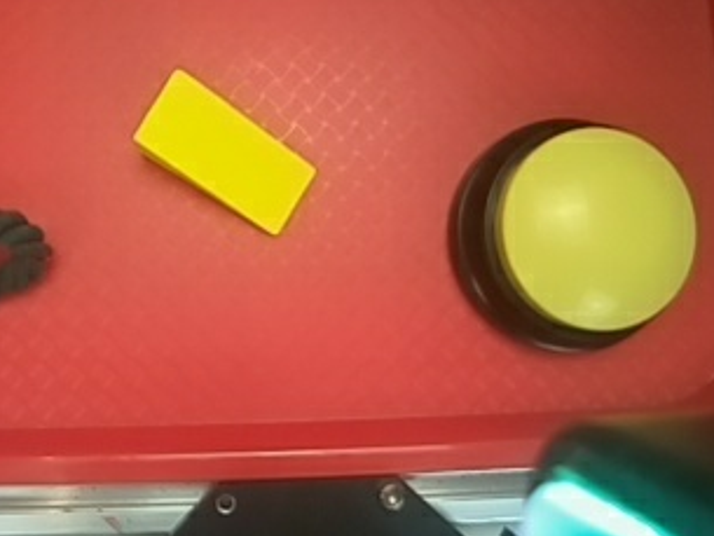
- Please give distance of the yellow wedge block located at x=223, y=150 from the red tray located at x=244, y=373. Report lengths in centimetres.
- Around 8.2 centimetres.
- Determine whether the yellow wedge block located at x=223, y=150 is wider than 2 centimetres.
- yes
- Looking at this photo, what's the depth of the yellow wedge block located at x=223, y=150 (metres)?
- 0.280 metres, roughly.
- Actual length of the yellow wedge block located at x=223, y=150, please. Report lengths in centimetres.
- Estimated 6.3 centimetres.
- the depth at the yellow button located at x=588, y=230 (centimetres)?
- It's about 25.7 centimetres away.
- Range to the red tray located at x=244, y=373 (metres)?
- Roughly 0.288 metres.
